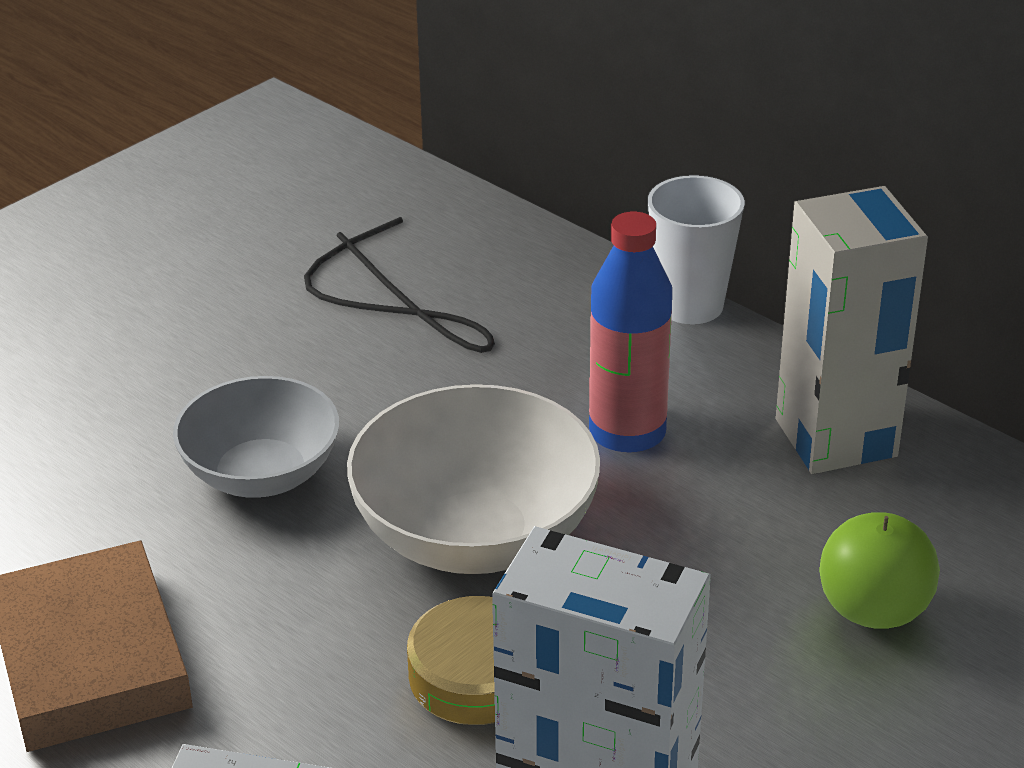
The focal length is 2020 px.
the bowl seen at column 472, row 474 z-depth (centimetres): 141
camera range to the box seen at column 89, row 646 (centimetres): 125
lens-to-point column 838, row 465 distance (centimetres): 142
distance camera to the bottle seen at column 630, row 340 (centimetres): 138
